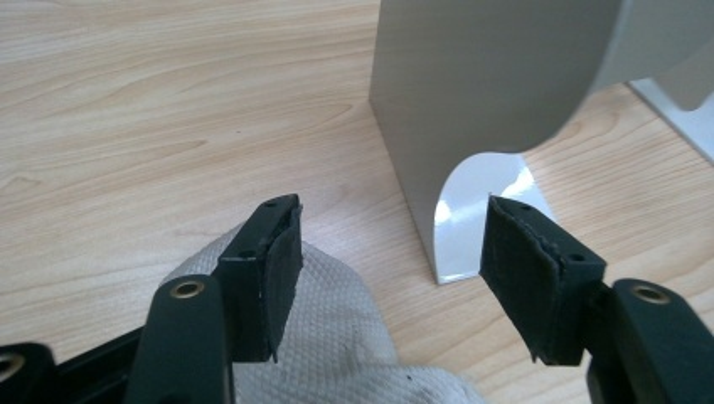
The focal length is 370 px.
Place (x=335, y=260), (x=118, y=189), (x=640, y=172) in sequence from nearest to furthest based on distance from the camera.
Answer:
(x=335, y=260) < (x=118, y=189) < (x=640, y=172)

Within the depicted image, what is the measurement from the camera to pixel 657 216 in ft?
0.744

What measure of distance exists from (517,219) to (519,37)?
0.047 meters

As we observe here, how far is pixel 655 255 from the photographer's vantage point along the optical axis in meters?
0.214

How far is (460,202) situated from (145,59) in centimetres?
23.7

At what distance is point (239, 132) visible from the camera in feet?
0.766

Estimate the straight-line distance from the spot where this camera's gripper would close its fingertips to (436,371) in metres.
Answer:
0.072

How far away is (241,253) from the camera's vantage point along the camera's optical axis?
73mm

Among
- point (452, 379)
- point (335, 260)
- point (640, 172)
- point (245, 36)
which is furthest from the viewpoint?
point (245, 36)

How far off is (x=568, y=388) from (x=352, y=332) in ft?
0.371

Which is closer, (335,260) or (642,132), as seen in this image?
(335,260)

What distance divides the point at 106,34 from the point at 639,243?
384mm

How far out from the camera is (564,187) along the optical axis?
23.2 centimetres

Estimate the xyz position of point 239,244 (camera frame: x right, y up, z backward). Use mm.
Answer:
(-25, -9, -76)

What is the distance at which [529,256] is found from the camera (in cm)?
8.0

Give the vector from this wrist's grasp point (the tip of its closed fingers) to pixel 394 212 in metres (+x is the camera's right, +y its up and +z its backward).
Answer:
(0.012, 0.001, -0.101)

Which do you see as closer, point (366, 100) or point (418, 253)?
point (418, 253)

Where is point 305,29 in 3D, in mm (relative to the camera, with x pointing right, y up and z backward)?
(-40, 135, -284)

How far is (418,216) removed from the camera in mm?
202

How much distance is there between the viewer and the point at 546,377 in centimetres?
17.8

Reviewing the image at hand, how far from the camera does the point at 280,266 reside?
8.4 centimetres

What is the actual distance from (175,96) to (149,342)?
22.9 cm

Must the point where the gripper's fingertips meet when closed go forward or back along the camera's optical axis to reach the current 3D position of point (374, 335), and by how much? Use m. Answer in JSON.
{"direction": "forward", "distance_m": 0.047}

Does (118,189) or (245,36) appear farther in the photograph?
(245,36)

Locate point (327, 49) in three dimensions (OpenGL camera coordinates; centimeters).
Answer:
(-2.3, 11.6, -27.5)

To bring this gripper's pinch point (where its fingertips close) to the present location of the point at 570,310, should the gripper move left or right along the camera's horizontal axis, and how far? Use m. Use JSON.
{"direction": "right", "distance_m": 0.032}

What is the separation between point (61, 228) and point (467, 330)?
0.726 feet
